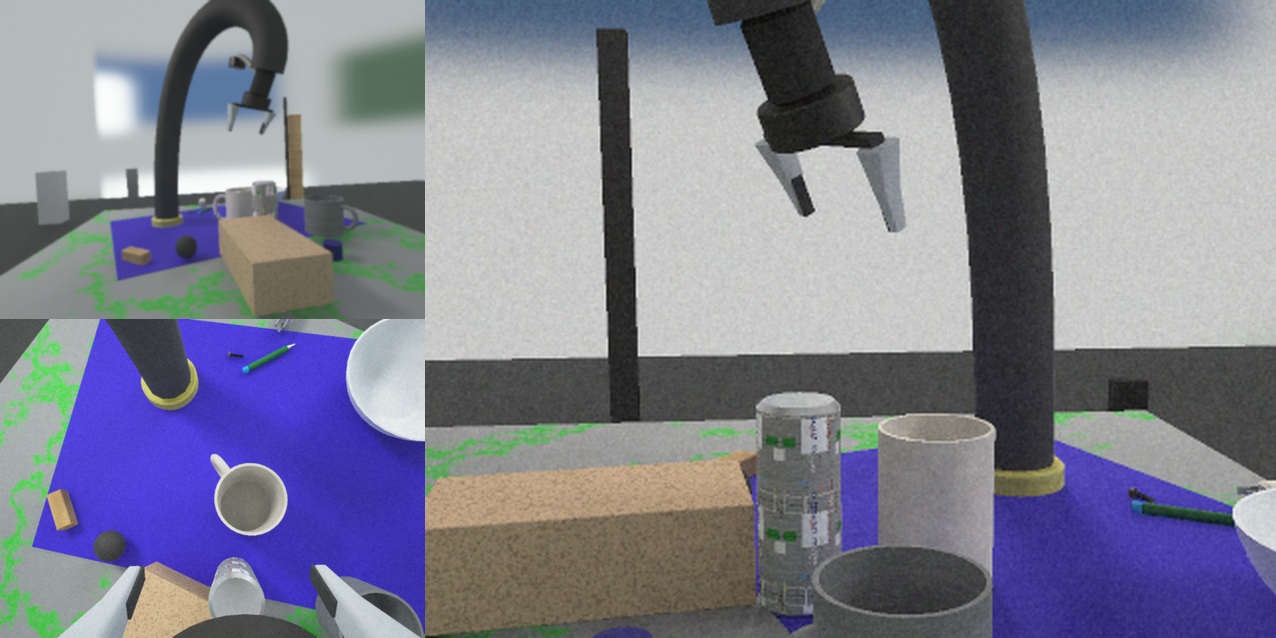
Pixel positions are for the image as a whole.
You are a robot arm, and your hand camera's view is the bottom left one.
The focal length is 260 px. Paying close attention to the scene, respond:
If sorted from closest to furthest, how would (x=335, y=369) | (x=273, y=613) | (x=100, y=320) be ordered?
(x=273, y=613), (x=335, y=369), (x=100, y=320)

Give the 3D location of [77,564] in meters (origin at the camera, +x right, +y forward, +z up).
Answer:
(-0.202, 0.394, -0.128)

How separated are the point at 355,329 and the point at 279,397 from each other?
0.565 feet

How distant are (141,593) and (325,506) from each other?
0.905ft

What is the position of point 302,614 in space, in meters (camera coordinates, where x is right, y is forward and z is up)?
(0.124, 0.361, -0.187)

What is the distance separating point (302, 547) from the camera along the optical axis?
0.375m

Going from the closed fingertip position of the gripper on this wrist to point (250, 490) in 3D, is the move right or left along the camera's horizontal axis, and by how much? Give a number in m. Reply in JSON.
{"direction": "right", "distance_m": 0.048}

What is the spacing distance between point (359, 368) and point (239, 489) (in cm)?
25.6

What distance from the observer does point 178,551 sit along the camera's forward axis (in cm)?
38.6

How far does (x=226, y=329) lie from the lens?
0.447m

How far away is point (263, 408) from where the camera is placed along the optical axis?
41.7 cm

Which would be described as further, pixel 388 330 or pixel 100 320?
pixel 100 320

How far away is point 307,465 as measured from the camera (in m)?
0.396

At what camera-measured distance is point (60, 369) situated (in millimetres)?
456

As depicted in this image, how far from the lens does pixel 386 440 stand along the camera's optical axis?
39.4cm

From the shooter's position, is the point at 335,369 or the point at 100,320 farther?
the point at 100,320

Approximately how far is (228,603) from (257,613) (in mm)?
28

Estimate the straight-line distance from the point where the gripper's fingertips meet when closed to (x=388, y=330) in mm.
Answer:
428

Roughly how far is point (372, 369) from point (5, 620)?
66.7cm

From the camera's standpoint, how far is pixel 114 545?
356mm

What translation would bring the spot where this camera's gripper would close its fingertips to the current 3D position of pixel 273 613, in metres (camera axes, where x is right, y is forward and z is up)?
(0.075, 0.221, -0.135)

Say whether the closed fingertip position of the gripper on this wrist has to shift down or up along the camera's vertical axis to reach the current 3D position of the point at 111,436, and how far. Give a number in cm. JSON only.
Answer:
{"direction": "up", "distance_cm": 11.9}

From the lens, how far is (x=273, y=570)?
14.65 inches

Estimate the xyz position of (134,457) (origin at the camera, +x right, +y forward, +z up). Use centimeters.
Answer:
(-12.3, 41.7, 3.3)

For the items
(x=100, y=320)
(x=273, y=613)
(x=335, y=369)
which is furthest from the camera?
(x=100, y=320)

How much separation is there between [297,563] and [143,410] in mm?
333

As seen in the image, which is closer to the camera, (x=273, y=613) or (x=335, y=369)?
(x=273, y=613)
